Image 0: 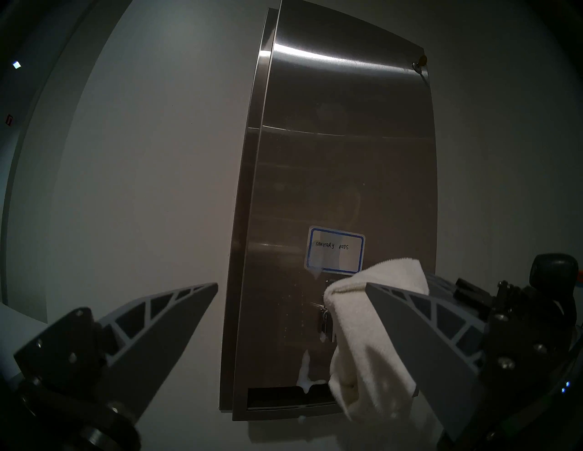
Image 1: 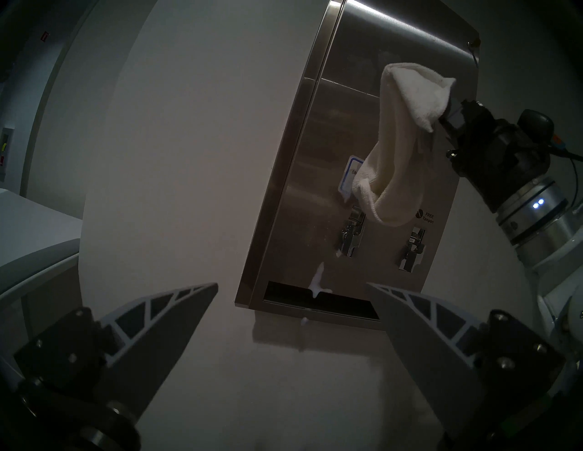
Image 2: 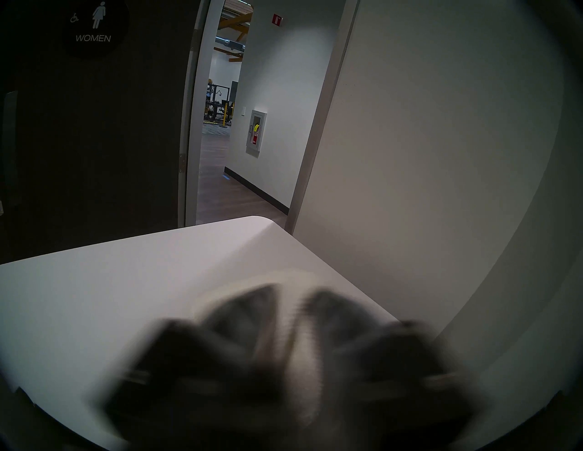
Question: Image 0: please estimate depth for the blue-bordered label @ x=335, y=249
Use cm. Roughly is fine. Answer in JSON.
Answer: {"estimate_cm": 30}

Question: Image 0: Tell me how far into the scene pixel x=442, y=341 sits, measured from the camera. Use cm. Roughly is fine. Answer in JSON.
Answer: {"estimate_cm": 6}

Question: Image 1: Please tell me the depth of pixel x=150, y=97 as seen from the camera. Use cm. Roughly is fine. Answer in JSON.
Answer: {"estimate_cm": 34}

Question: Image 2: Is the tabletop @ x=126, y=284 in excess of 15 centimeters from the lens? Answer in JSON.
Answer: {"estimate": true}

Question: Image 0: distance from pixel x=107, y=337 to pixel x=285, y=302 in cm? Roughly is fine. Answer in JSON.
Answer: {"estimate_cm": 24}

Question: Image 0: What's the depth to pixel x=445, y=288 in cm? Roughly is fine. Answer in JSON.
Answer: {"estimate_cm": 17}

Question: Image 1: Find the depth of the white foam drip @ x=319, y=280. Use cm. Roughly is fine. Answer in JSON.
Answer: {"estimate_cm": 35}

